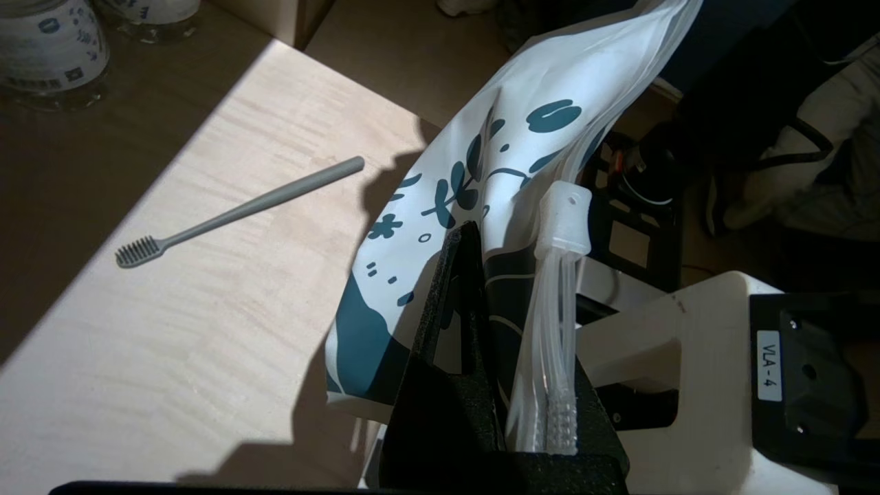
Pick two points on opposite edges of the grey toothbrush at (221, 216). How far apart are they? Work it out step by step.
Physical size ≈ 17.8 cm
Endpoints: (116, 262), (361, 157)
Size in pixels = √((361 − 116)² + (262 − 157)²) = 267 px
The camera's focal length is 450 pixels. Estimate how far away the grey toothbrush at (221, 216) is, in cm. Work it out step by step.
Depth = focal length × physical size ÷ size in pixels = 450 × 17.8 ÷ 267 = 30.0 cm
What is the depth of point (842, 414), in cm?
23.0
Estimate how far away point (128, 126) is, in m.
0.308
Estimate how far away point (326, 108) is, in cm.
36.9
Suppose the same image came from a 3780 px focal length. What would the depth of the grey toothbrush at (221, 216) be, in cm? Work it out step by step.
Depth = focal length × physical size ÷ size in pixels = 3780 × 17.8 ÷ 267 = 252.0 cm
